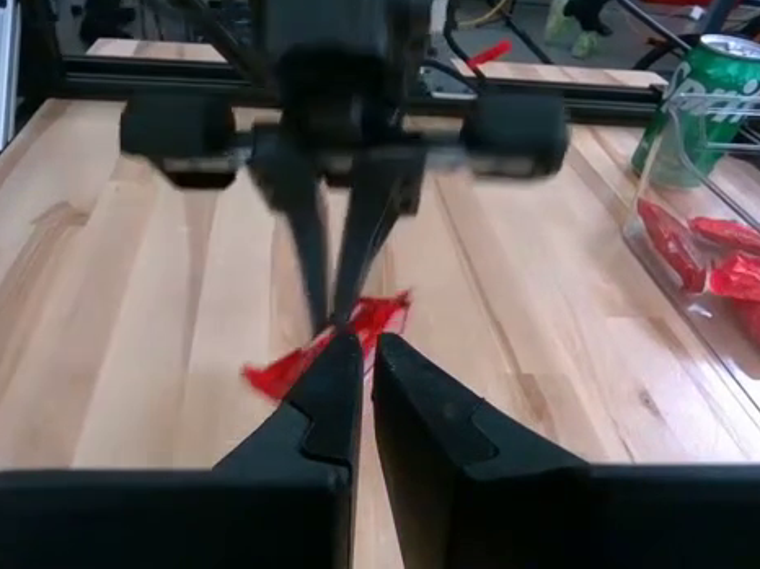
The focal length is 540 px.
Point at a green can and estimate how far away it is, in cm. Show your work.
Location: (726, 66)
Opposite edges: (667, 88), (736, 131)
Span in the image = sqrt((736 - 667)^2 + (131 - 88)^2) = 81 px
Real span: about 6.4 cm
Depth = focal length * real span / span in the image = 540 * 6.4 / 81 = 42.7 cm
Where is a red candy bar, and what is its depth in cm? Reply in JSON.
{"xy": [667, 232], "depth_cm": 38.8}
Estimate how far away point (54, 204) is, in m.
0.40
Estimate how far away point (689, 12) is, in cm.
397.7
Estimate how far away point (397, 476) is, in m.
0.09
